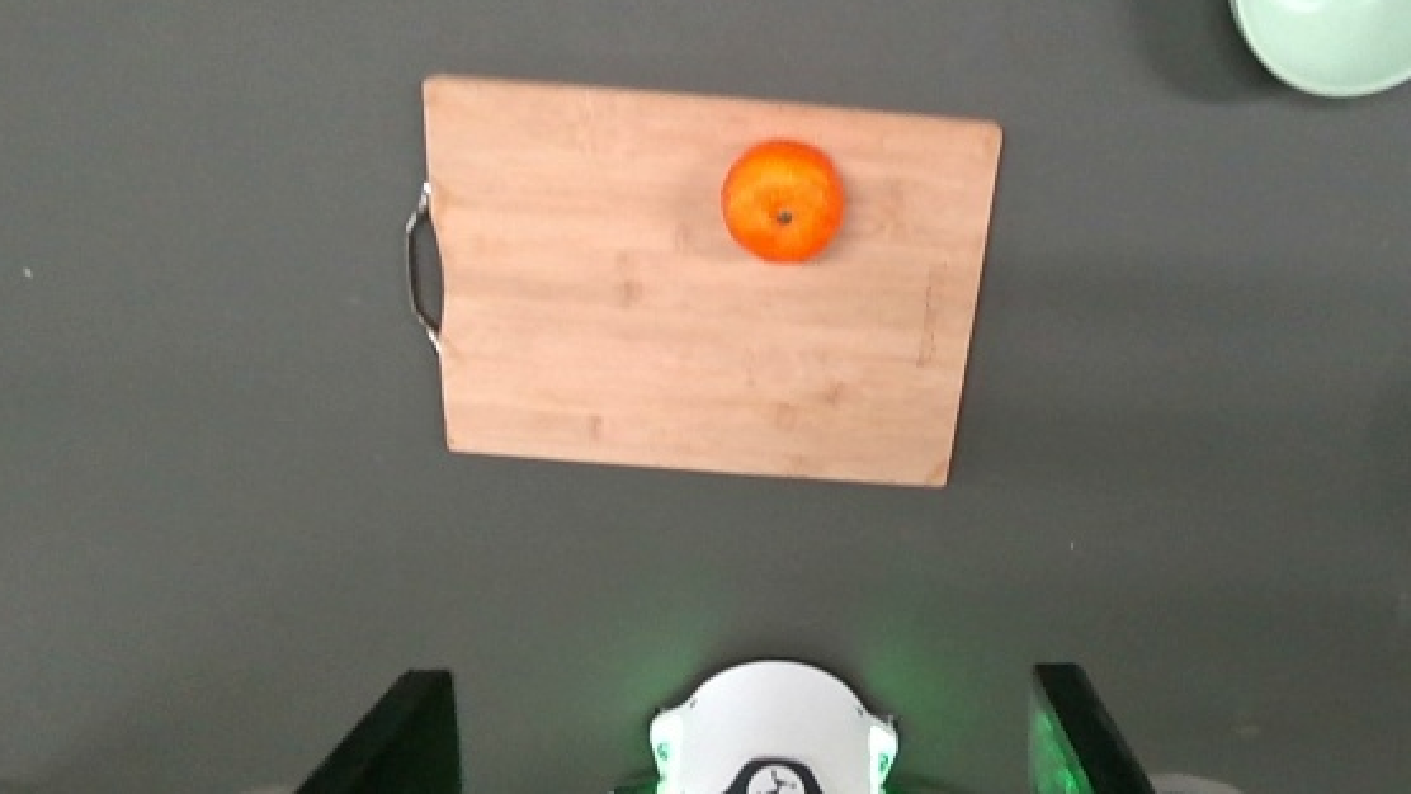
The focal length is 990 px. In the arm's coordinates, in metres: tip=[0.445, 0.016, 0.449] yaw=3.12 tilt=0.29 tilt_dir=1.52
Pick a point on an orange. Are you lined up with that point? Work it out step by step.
Orange: at (782, 188)
Where the gripper would land: (794, 209)
Gap right in the image ≈ -0.006 m
Gap up in the image ≈ 0.011 m
Image right, in the arm's axes = (cos(yaw), sin(yaw)) = (cos(3.12), sin(3.12)) = (-1.000, 0.022)
Image up, in the arm's axes = (-sin(yaw), cos(yaw)) = (-0.022, -1.000)
Move = gap right · image right + gap up · image up = -0.006 · (-1.000, 0.022) + 0.011 · (-0.022, -1.000) = (0.006, -0.011) m
Target = tip + move = (0.445, 0.016) + (0.006, -0.011) = (0.451, 0.005) m
Distance to move = √(0.006² + (-0.011)²) = 0.013 m
Lined up (within 0.02 m)? 0.013 < 0.02, so yes
